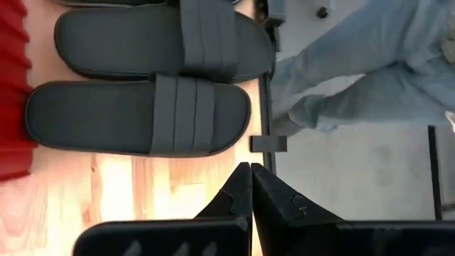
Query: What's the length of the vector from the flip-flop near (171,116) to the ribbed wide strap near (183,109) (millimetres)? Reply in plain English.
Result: Roughly 16 millimeters in a straight line.
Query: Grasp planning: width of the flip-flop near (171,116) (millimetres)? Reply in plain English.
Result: 86 millimeters
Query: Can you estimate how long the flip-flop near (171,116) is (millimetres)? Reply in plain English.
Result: I'd guess 250 millimeters.
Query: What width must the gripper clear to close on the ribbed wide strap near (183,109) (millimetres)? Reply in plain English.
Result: Probably around 69 millimeters.
